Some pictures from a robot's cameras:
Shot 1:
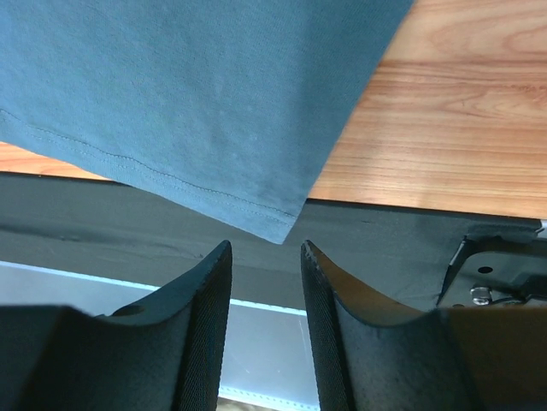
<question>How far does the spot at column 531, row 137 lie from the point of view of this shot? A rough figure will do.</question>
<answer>112 mm</answer>
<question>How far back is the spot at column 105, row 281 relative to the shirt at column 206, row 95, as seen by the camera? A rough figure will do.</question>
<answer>163 mm</answer>
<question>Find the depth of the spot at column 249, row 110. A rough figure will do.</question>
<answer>129 mm</answer>
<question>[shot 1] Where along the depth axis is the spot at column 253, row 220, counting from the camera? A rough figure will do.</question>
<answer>176 mm</answer>
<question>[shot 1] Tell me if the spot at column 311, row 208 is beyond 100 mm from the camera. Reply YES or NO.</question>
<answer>YES</answer>
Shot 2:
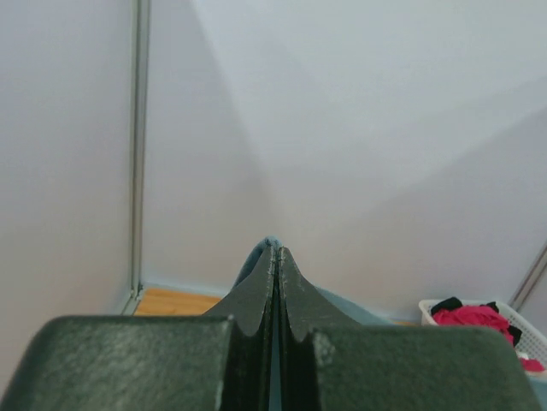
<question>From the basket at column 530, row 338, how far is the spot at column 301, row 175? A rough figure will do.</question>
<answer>831 mm</answer>
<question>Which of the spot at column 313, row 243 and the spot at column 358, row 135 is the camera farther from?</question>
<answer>The spot at column 313, row 243</answer>
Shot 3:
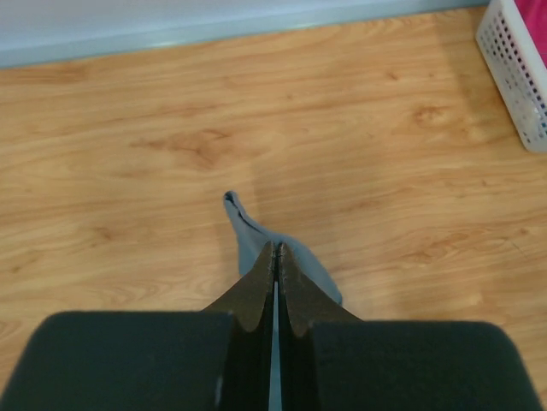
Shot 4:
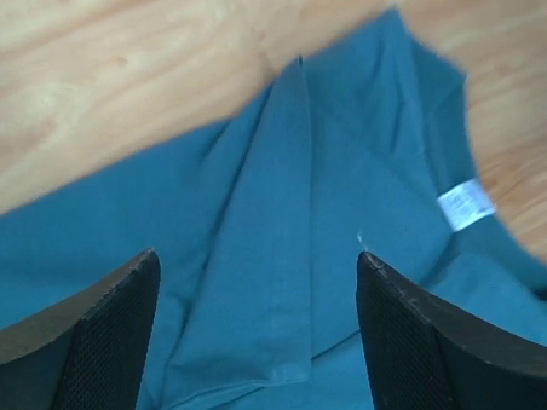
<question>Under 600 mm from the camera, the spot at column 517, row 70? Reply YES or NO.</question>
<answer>YES</answer>
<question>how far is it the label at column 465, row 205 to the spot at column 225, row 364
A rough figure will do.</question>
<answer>186 mm</answer>
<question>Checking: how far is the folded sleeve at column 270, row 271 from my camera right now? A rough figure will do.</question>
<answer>288 mm</answer>
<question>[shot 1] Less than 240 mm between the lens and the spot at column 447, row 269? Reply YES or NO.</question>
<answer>YES</answer>
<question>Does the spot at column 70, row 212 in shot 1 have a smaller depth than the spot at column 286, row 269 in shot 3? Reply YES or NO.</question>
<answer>NO</answer>
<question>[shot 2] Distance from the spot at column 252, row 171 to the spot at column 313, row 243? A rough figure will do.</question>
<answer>276 mm</answer>
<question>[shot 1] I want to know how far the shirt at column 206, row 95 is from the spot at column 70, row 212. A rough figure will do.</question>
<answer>148 mm</answer>
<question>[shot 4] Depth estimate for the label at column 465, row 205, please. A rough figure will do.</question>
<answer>316 mm</answer>
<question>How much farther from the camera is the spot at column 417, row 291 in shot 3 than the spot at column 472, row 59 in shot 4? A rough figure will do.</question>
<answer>108 mm</answer>
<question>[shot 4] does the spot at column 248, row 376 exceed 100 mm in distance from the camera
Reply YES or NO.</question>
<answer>YES</answer>
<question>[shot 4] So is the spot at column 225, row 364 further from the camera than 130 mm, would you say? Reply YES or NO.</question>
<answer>YES</answer>
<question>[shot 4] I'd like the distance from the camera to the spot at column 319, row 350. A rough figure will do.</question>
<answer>294 mm</answer>
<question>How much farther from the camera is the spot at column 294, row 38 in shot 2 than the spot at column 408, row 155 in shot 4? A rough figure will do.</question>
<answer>432 mm</answer>
